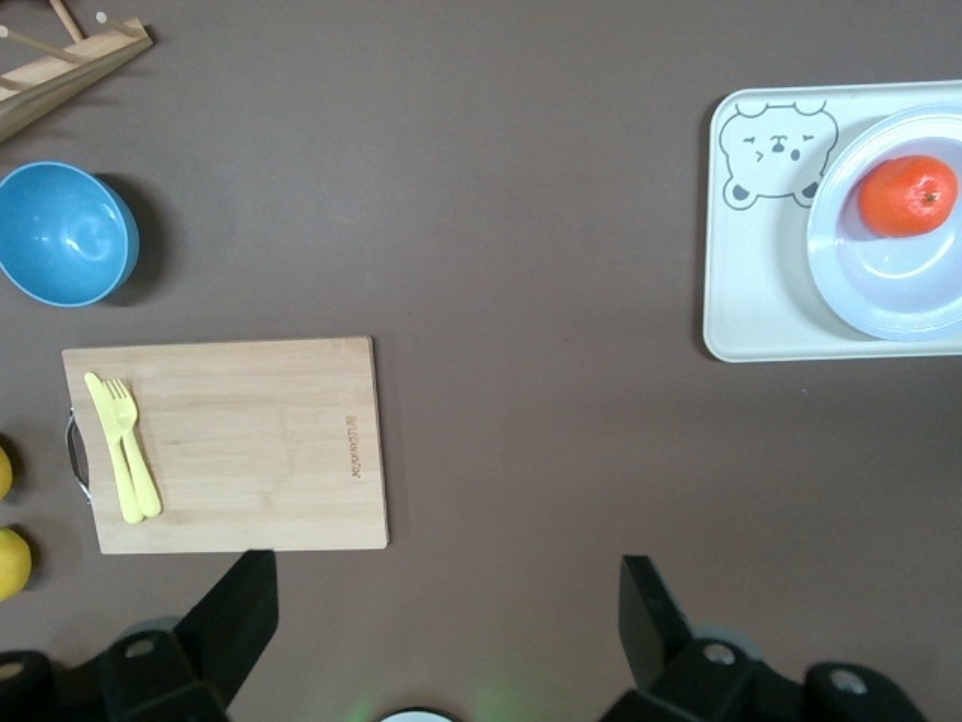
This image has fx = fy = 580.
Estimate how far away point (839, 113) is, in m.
0.562
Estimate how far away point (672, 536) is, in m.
0.653
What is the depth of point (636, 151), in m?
0.574
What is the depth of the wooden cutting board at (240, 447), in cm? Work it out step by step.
Physical span ≈ 32.5 cm
Edge pixels: (86, 453), (379, 442)
Span in the image = √((379 − 86)² + (453 − 442)²) = 293 px
Distance from the camera = focal length × physical span / span in the image = 580 × 32.5 / 293 = 64.3 cm
